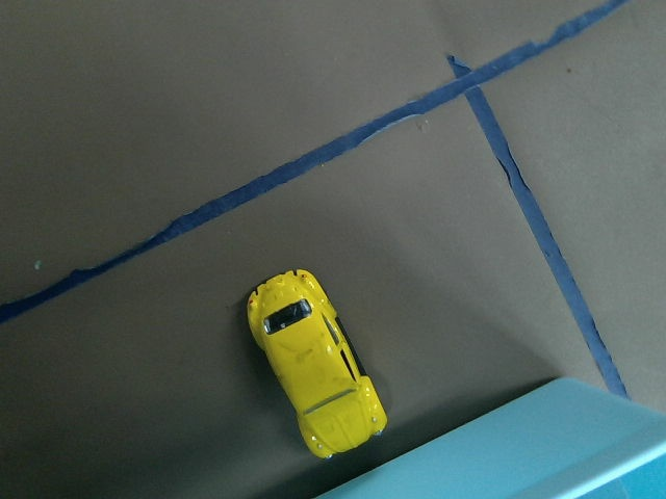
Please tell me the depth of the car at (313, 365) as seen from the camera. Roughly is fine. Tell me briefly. Roughly 25 cm.
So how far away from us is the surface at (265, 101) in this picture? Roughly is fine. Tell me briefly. It's about 28 cm away.
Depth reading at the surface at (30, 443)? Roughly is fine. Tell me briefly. Looks like 28 cm.
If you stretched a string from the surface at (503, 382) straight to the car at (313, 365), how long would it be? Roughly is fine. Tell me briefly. approx 12 cm
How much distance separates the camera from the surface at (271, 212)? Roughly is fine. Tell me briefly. 28 cm.
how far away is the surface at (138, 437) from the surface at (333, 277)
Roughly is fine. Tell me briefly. About 15 cm.
